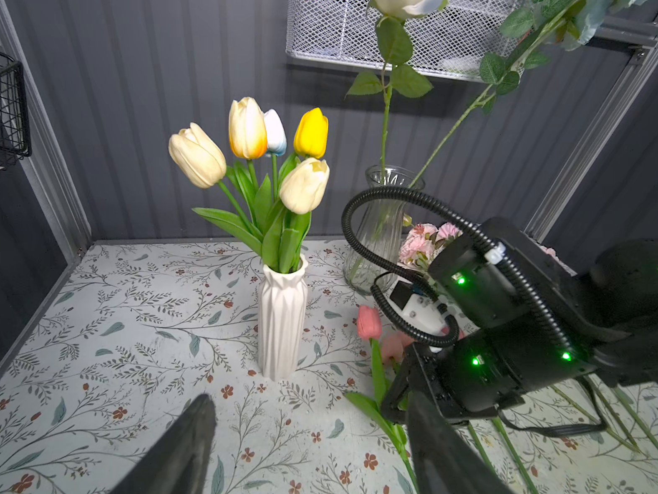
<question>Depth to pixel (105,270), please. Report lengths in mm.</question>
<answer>Roughly 492 millimetres from the viewpoint.</answer>
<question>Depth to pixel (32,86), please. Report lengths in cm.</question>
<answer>Estimated at 40.7 centimetres.</answer>
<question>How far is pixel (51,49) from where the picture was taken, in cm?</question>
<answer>It's about 39.6 centimetres away.</answer>
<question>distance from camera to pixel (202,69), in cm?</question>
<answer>Somewhere near 46.5 centimetres.</answer>
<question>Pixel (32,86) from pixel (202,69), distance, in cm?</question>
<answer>26.1 centimetres</answer>
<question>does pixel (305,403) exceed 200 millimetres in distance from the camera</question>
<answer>Yes</answer>
